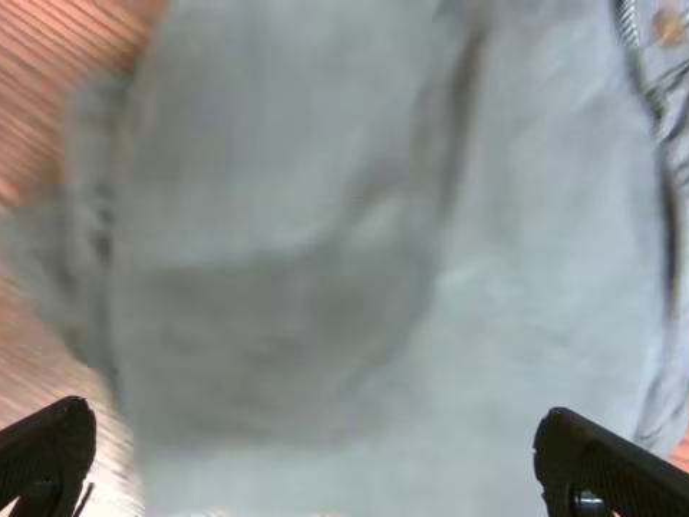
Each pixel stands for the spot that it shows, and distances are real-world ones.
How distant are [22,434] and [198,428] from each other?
0.356 ft

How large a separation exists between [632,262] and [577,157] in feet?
0.16

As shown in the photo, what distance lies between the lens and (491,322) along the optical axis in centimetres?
17.4

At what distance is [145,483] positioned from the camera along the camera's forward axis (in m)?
0.18

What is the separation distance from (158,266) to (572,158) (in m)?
0.15

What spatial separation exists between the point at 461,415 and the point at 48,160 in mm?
219

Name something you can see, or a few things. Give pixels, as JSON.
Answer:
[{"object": "grey shorts", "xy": [404, 259]}]

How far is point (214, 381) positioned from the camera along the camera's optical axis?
0.17 meters

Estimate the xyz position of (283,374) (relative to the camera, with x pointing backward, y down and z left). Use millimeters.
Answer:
(-173, 43, 23)

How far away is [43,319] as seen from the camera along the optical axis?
0.723 feet

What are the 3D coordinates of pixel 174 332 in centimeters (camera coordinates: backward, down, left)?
(-16.5, 2.7, 6.1)

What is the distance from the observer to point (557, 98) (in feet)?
0.54

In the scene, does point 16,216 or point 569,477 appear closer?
point 569,477

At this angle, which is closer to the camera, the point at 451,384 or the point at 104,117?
the point at 451,384

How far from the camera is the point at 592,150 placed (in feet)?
0.56

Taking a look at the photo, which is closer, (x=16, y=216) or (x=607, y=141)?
(x=607, y=141)

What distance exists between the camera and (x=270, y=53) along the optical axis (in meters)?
0.14

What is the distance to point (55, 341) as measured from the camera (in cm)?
22.2
